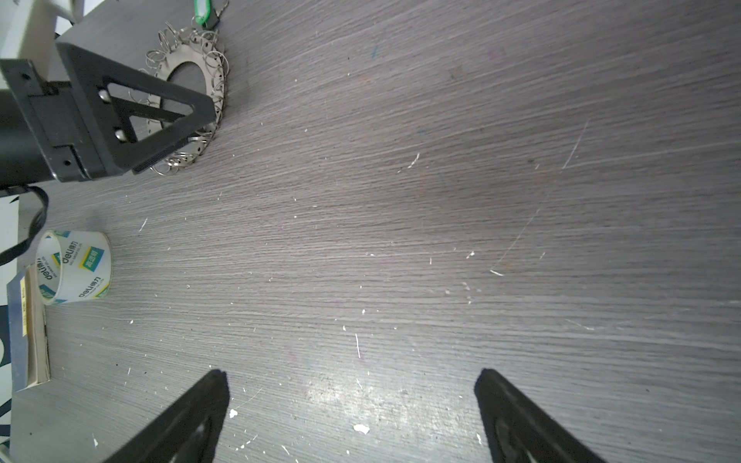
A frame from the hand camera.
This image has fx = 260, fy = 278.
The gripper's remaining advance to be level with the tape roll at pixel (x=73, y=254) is 8.6 in.
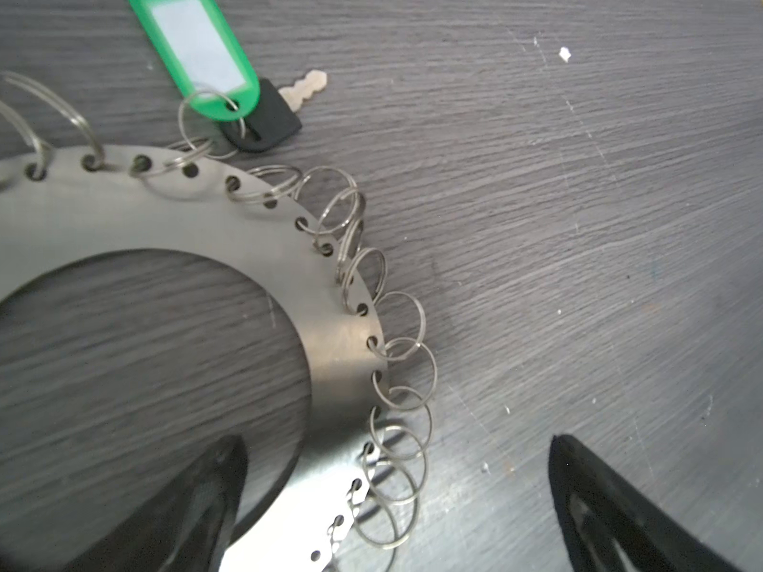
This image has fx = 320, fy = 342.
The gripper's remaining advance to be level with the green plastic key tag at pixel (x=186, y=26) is 2.1 in.
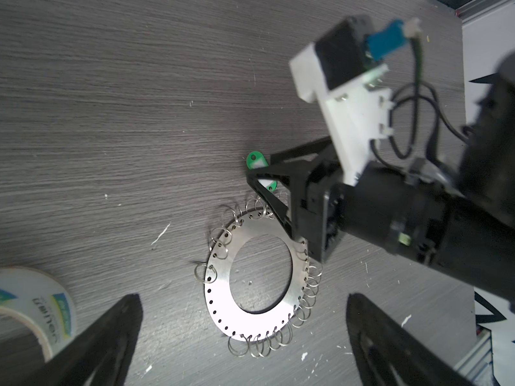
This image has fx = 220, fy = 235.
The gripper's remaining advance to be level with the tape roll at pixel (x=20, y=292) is 1.3 in.
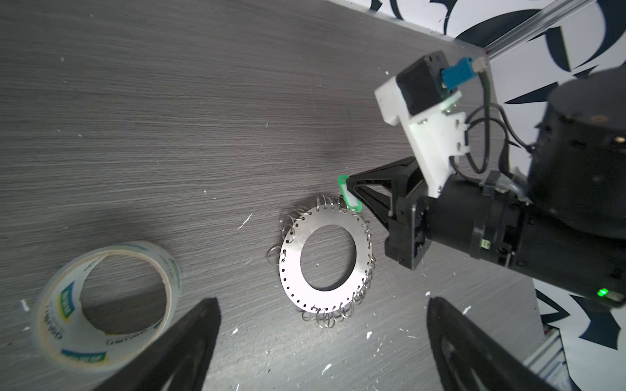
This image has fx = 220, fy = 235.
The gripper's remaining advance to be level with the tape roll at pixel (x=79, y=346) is 1.7 in.
